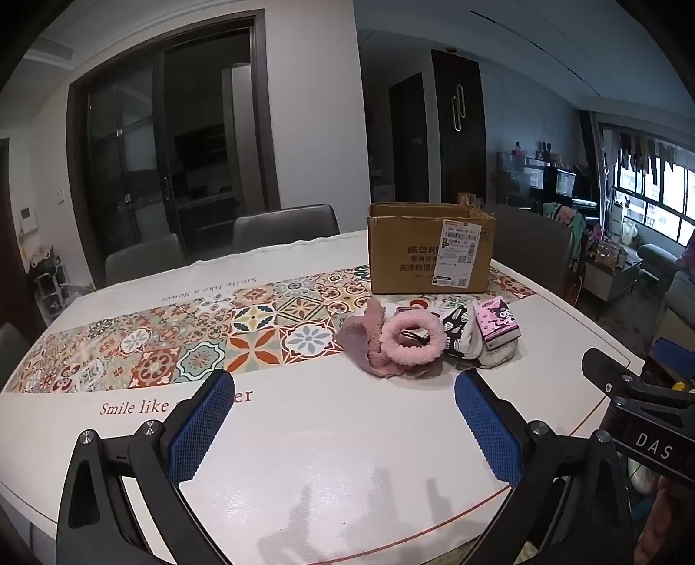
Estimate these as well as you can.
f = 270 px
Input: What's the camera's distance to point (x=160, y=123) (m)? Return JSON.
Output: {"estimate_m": 1.14}
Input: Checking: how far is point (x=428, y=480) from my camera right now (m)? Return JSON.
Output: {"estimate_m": 0.20}
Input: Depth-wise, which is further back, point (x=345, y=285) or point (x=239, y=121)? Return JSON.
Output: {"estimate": "point (x=239, y=121)"}
